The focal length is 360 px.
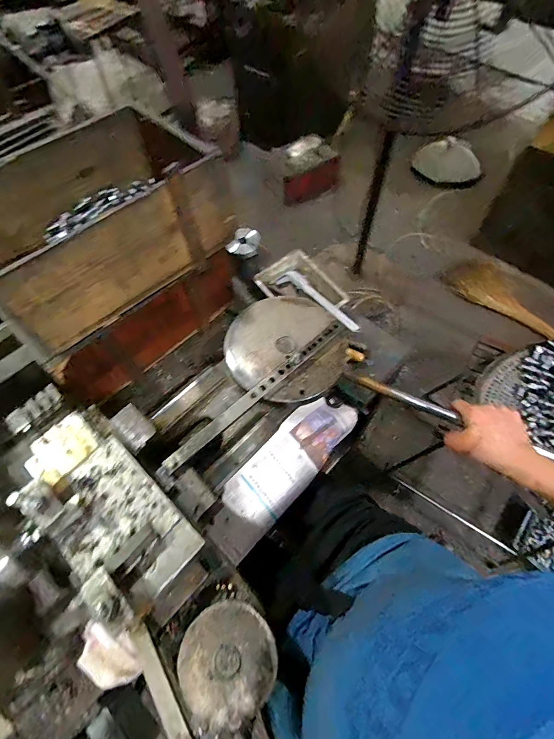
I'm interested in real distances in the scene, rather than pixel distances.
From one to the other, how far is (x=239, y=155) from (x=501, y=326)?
5.715 ft

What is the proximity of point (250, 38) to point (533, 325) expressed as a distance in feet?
6.30

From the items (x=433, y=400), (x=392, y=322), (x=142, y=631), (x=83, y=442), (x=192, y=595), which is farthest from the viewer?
(x=392, y=322)

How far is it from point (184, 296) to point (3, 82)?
2.627ft

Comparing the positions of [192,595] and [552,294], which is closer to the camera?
[192,595]

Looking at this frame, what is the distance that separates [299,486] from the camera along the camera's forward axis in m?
0.60

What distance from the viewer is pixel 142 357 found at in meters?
0.68

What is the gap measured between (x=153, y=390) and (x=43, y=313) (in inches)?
10.30

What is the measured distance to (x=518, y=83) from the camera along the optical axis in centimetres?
205.4

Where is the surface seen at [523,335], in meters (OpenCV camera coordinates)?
(1.111, -0.155, 1.629)

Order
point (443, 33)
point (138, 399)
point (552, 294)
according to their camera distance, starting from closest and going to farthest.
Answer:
1. point (138, 399)
2. point (443, 33)
3. point (552, 294)

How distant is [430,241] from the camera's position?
1.83m

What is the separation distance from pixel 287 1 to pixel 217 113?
63.8cm

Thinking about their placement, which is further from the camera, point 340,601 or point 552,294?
point 552,294

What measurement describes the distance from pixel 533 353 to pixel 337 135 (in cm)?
168.4

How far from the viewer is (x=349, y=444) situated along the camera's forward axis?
1341mm

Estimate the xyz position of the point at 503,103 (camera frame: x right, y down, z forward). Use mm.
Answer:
(1326, -1554, 2113)

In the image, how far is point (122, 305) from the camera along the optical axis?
1.819 feet

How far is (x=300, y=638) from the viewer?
521 millimetres

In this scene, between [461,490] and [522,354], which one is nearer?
[522,354]

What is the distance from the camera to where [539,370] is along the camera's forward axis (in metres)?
0.74

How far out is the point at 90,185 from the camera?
2.194 ft

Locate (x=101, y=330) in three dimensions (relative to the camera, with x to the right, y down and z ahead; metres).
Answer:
(-0.273, -0.061, 0.563)
